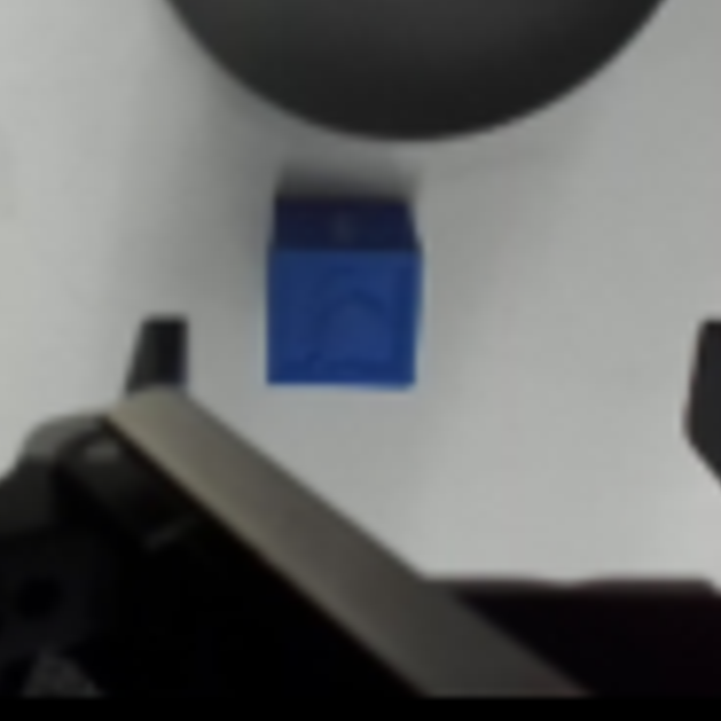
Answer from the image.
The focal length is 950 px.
**What's the 3D distance the cube near column 340, row 293 to pixel column 50, row 270 (millimetres)? Just the number.**
132

**Camera distance of the cube near column 340, row 293 (millimetres)? Just the number.**
353

**Please tell me the depth of pixel column 176, row 129 as seen from the camera. Measure in millimetres. Just the number.**
367

**How far away does pixel column 19, row 254 sit from the point where this was shot (millimetres)? Just the number.**
389

**Does the camera see pixel column 599, row 50 from a shorter distance than pixel column 607, row 536? Return a boolean.**
true

**What is the distance between the camera and pixel column 568, row 231 (millimetres)? Just the number.**
399

**Find the distance between pixel column 599, row 50 and pixel column 568, row 231. Measure in millimetres. Just the number.**
103

**Checking: how far is pixel column 278, row 152 from my camera right now (millimetres)? Just the number.**
374

